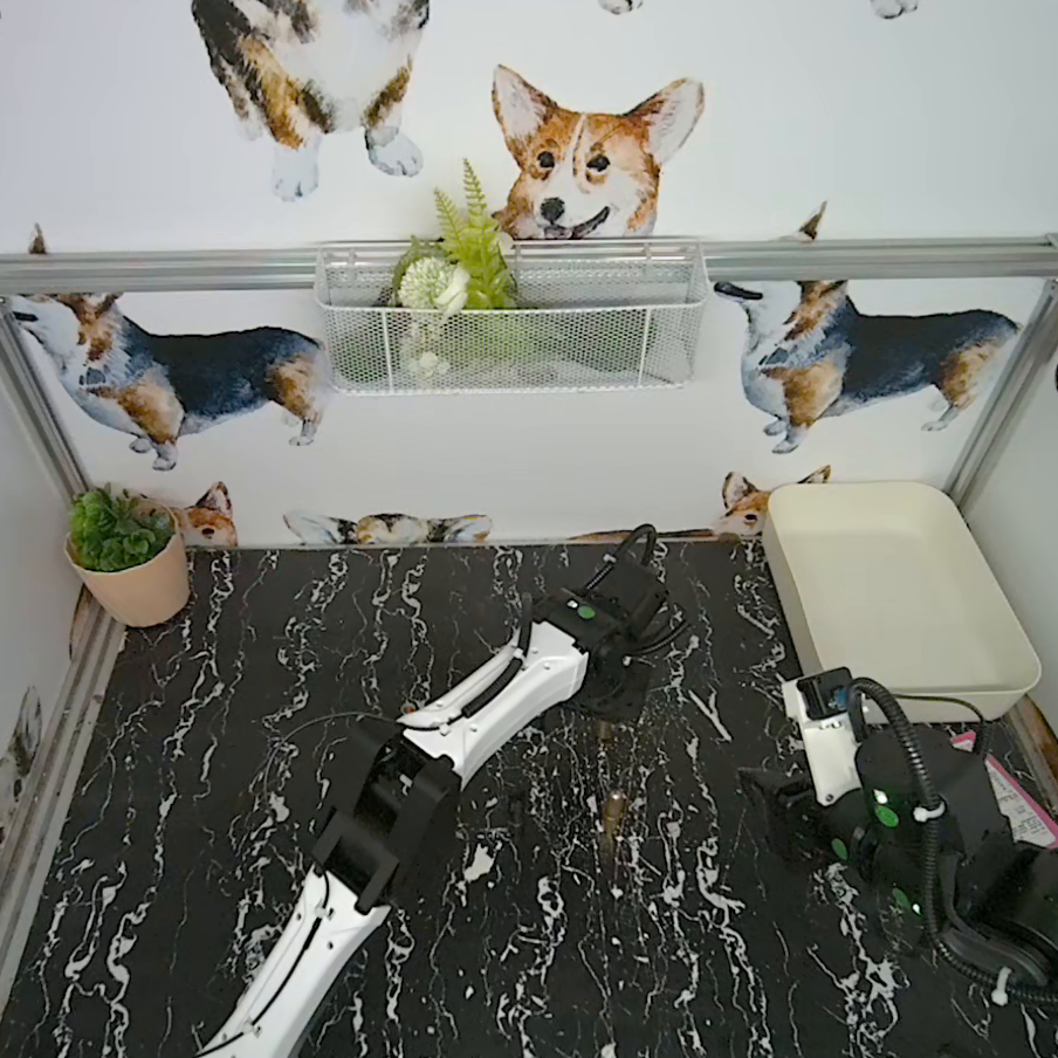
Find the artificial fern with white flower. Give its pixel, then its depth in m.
(464, 265), 0.834 m
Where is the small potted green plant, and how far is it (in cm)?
(129, 550), 105.2 cm
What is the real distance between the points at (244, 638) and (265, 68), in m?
0.64
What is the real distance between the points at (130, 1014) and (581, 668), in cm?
55.0
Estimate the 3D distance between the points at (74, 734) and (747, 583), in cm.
89.2
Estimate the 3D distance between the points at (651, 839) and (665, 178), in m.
0.70
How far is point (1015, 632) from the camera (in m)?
1.05
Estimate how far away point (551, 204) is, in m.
0.91
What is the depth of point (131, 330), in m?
1.01
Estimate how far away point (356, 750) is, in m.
0.64
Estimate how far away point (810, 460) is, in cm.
117.7
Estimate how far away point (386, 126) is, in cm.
85.6
